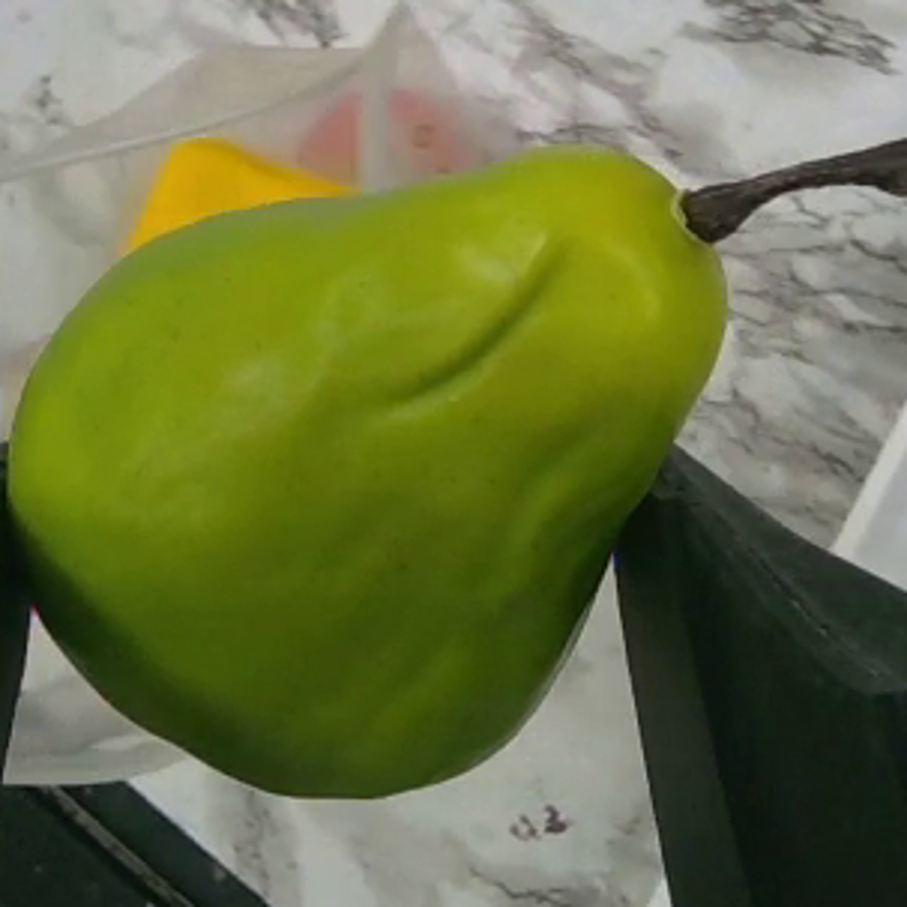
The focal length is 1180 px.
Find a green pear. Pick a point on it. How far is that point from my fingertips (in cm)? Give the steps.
Where the fingertips would meet: at (349, 468), depth ~ 14.9 cm
Green pear: at (336, 447), depth ~ 11.2 cm
Forward = object depth - fingertip depth = 11.2 - 14.9 = -3.7 cm
Right of the fingertips ~ 0.0 cm
Down from the fingertips ~ -0.7 cm
Straight-line distance = sqrt(forward**2 + right**2 + down**2) = sqrt((-3.7)**2 + 0.0**2 + (-0.7)**2) = 3.8 cm
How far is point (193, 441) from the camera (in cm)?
11.3
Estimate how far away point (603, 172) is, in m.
0.11
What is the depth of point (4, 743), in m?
0.12
